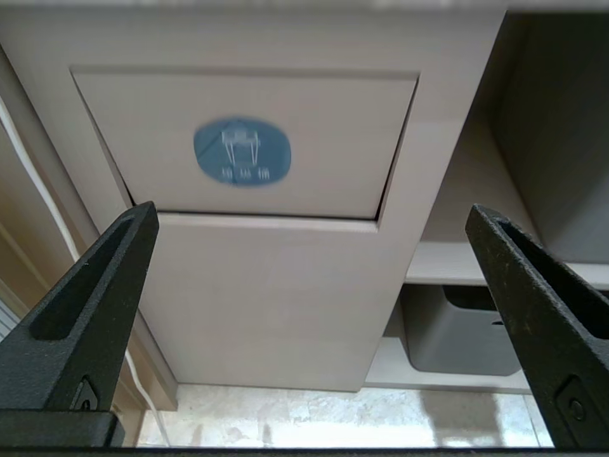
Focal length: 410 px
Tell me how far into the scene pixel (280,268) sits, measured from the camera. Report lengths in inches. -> 22 in.
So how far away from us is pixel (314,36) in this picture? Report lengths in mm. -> 319 mm.
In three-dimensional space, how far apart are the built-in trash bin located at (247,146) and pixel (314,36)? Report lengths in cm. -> 13 cm.
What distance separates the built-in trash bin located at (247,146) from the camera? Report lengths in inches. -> 16 in.
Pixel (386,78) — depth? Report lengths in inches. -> 14 in.
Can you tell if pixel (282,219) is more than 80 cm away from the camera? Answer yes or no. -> No.
